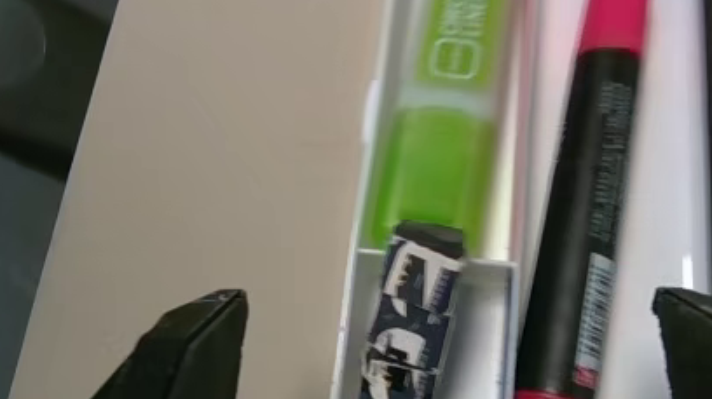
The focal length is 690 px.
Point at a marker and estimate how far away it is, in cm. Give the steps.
Location: (559, 361)
Opposite edges: (551, 188), (621, 200)
Span in pixels = √((621 − 551)² + (200 − 188)²) = 71 px
True span ≈ 1.5 cm
Distance = focal length × true span ÷ span in pixels = 690 × 1.5 ÷ 71 = 14.6 cm
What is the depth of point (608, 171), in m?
0.15
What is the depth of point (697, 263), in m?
0.15
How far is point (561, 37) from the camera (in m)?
0.18
